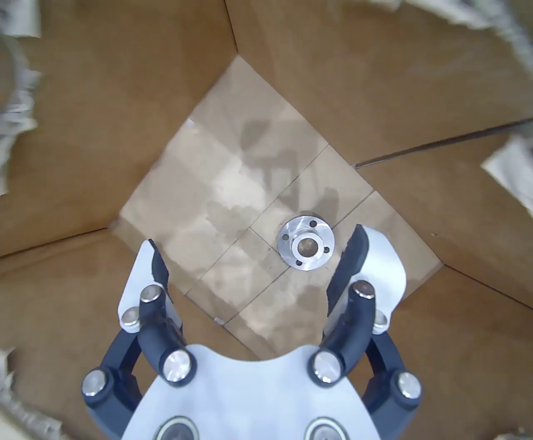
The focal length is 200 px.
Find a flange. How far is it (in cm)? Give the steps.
Position in the image: (306, 240)
Edges: (286, 223), (325, 262)
Apparent size = sqrt((325 - 286)^2 + (262 - 223)^2) = 55 px
Real size ≈ 5.7 cm
Distance = focal length * real size / apparent size = 200 * 5.7 / 55 = 20.7 cm
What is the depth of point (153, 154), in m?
0.187
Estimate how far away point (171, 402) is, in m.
0.050
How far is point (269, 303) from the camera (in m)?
0.227
